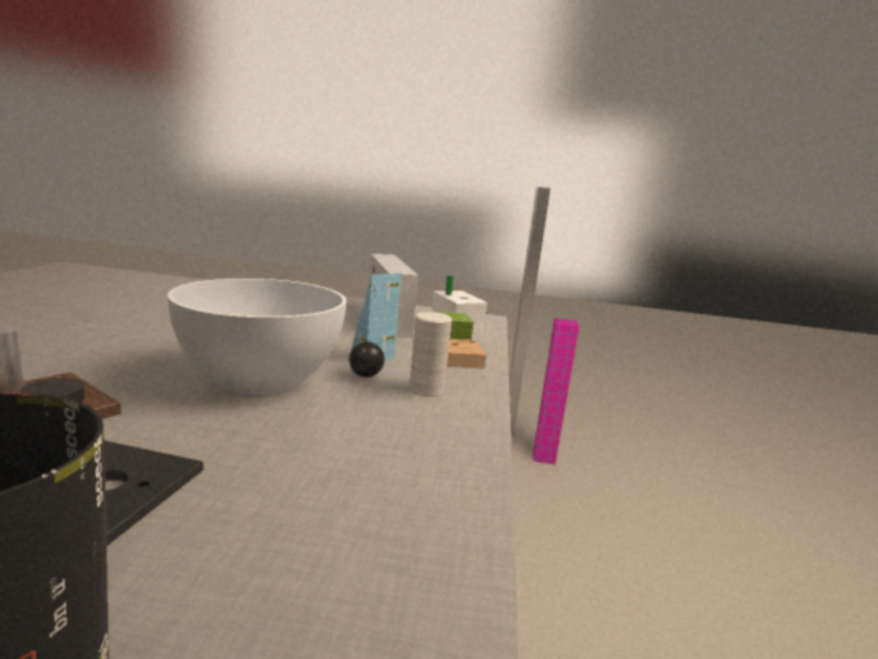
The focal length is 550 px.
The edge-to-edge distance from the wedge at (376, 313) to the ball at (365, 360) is 2.2 centimetres.
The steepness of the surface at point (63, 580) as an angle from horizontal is 88 deg.
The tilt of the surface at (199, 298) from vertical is 7 deg.
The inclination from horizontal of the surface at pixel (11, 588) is 88 deg.
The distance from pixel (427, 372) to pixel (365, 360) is 7.6 centimetres.
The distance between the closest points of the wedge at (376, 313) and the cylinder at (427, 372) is 8.4 centimetres.
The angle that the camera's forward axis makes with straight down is 75 deg.
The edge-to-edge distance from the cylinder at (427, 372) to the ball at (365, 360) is 3.6 centimetres.
